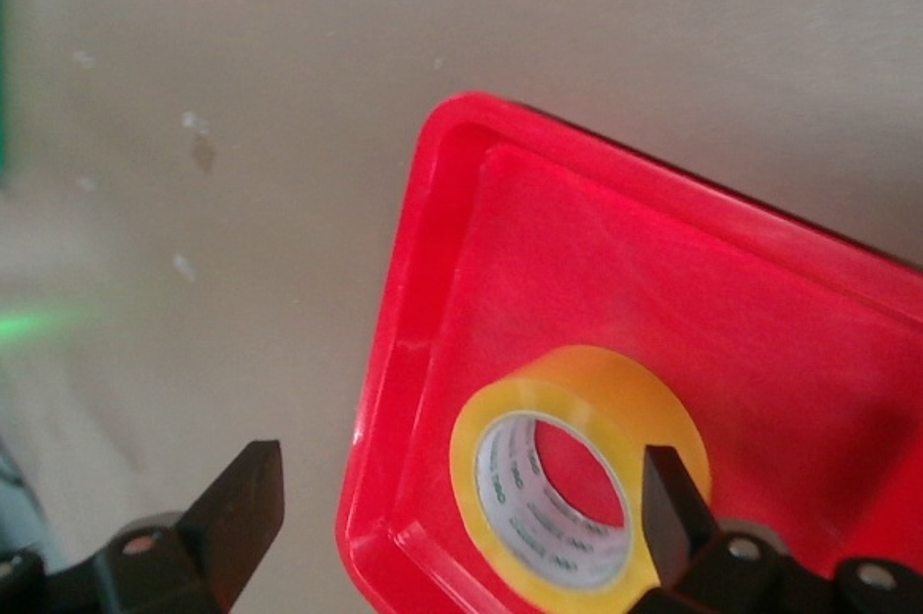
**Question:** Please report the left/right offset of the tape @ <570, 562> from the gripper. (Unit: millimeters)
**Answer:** 40 millimeters to the right or so.

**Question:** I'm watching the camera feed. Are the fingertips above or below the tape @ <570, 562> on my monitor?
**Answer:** The fingertips appear above the tape @ <570, 562> in the image.

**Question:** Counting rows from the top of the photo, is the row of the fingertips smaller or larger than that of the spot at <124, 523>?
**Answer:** The row number is smaller for the fingertips.

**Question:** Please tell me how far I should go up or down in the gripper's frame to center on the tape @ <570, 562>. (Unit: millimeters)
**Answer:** Move the gripper 105 millimeters down.

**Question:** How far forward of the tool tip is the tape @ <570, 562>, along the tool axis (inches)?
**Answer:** Close to 4.2 inches.

